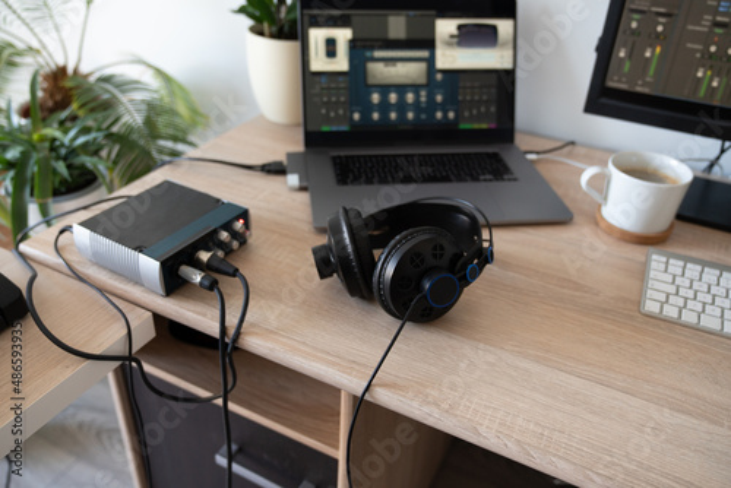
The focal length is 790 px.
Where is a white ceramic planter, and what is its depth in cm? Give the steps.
Position in the image: (275, 78)
Endpoints: (252, 27), (288, 123)
Apparent size = sqrt((288 - 252)**2 + (123 - 27)**2) = 103 px
True size ~ 16.5 cm
Distance = focal length * true size / apparent size = 790 * 16.5 / 103 = 126.6 cm
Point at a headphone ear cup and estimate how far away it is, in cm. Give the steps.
Position in the image: (414, 272)
Endpoints: (391, 314), (439, 228)
Apparent size = sqrt((439 - 391)**2 + (314 - 228)**2) = 98 px
True size ~ 10.2 cm
Distance = focal length * true size / apparent size = 790 * 10.2 / 98 = 82.2 cm
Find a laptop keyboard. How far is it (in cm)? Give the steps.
Position in the image: (421, 168)
Endpoints: (335, 170), (509, 168)
Apparent size = sqrt((509 - 335)**2 + (170 - 168)**2) = 174 px
True size ~ 24.5 cm
Distance = focal length * true size / apparent size = 790 * 24.5 / 174 = 111.2 cm
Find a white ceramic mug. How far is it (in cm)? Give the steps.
Position in the image: (641, 190)
Endpoints: (584, 190), (687, 187)
Apparent size = sqrt((687 - 584)**2 + (190 - 187)**2) = 103 px
True size ~ 12.9 cm
Distance = focal length * true size / apparent size = 790 * 12.9 / 103 = 98.9 cm
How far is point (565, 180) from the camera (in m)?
1.131
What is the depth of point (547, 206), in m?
1.035
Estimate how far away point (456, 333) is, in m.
0.847
